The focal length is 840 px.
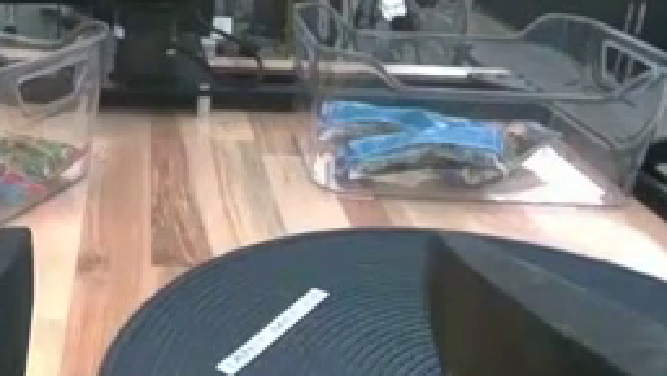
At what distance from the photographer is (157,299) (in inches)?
17.99

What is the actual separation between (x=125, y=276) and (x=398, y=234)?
186mm

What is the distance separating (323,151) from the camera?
2.177 ft

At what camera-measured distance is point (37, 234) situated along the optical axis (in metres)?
0.506

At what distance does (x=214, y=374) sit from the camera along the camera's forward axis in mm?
405

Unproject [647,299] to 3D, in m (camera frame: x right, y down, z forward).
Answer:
(0.174, 0.062, 0.535)

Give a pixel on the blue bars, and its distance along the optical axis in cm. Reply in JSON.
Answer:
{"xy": [424, 138], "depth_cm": 64.4}

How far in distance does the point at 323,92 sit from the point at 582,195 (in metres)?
0.201

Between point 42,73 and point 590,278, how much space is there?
363 millimetres

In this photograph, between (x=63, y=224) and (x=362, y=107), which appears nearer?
(x=63, y=224)

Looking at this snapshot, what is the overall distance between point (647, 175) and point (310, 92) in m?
0.255

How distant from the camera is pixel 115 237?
51.7cm

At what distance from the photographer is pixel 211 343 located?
16.81 inches

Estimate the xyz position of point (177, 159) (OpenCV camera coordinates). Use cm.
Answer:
(-12.1, -2.2, 64.7)

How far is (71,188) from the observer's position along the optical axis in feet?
1.883

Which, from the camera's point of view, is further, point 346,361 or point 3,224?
point 3,224

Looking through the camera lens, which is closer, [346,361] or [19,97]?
[346,361]

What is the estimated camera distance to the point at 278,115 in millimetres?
768
